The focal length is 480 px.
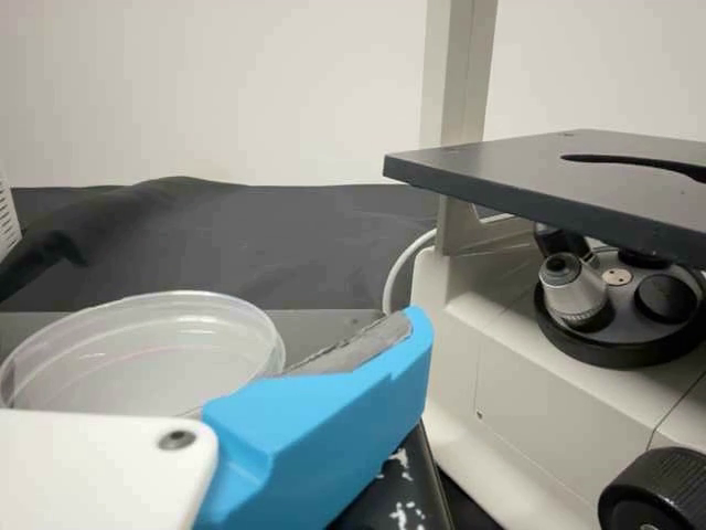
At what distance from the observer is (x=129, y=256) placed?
0.61 m

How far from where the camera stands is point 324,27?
863mm

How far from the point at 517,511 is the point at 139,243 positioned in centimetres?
56.8

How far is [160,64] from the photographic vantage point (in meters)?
0.91

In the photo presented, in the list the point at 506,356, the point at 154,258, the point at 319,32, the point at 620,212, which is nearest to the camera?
the point at 620,212

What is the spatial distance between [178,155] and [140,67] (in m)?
0.17

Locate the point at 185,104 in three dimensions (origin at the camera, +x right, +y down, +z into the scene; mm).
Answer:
(-326, -310, 940)

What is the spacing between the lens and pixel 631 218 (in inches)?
6.02

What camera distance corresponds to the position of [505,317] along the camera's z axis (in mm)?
279

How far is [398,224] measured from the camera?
2.348 ft

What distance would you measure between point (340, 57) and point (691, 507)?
86.7 cm

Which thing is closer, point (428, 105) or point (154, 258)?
point (428, 105)

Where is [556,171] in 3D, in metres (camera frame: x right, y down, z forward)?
(0.089, -0.040, 0.212)

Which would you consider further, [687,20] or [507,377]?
[687,20]

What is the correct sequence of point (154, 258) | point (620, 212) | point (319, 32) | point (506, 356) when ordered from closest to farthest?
point (620, 212) → point (506, 356) → point (154, 258) → point (319, 32)

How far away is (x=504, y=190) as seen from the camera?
194mm

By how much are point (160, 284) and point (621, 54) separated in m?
0.74

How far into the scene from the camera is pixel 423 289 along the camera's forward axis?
1.038 ft

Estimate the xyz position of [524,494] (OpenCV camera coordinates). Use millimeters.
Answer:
(93, 126, 265)

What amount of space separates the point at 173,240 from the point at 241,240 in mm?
90

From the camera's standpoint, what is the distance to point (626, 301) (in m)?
0.23

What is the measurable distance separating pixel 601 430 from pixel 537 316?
2.47 inches
